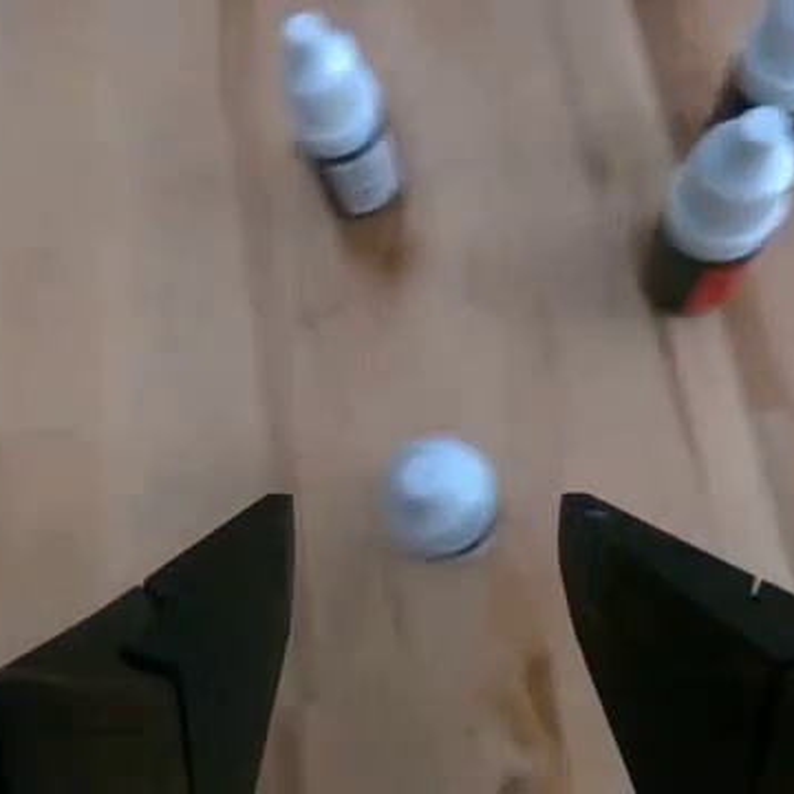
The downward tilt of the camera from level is 72°.
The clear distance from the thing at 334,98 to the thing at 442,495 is 0.06 m.
